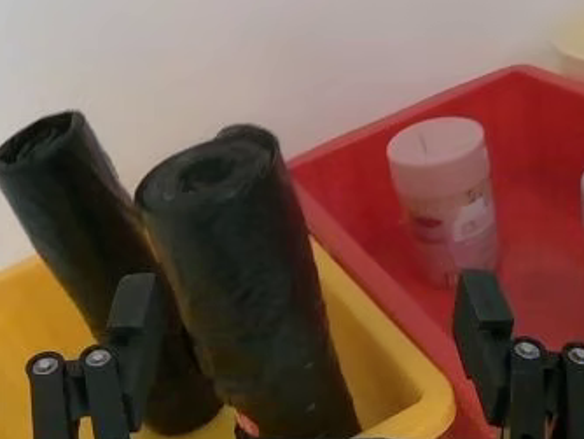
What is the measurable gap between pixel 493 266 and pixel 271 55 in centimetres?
19.0

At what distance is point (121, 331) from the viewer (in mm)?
159

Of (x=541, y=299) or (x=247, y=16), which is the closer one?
(x=541, y=299)

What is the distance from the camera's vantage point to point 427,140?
370 millimetres

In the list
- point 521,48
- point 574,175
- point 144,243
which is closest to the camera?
point 144,243

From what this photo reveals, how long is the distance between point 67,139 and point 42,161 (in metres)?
0.015

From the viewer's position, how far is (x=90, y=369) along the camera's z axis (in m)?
0.148

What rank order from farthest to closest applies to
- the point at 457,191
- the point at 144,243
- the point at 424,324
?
the point at 457,191 > the point at 144,243 > the point at 424,324

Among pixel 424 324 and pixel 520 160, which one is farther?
pixel 520 160

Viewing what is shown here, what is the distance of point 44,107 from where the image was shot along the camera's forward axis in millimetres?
396

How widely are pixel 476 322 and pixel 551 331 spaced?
0.211 metres

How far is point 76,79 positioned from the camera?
0.398 meters

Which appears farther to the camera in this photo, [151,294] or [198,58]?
[198,58]

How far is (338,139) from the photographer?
17.40 inches

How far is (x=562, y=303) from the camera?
365 mm

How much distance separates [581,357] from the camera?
5.91 inches

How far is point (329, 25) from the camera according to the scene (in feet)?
1.480

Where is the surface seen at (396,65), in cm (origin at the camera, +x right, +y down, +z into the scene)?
(7.2, -10.7, 48.1)

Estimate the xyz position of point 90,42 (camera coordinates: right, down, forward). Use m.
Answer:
(-0.116, -0.101, 0.395)

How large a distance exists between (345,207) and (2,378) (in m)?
0.227

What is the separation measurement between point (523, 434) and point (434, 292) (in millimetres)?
259

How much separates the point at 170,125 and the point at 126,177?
42mm

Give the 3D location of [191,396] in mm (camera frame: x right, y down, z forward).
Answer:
(-50, 88, 339)
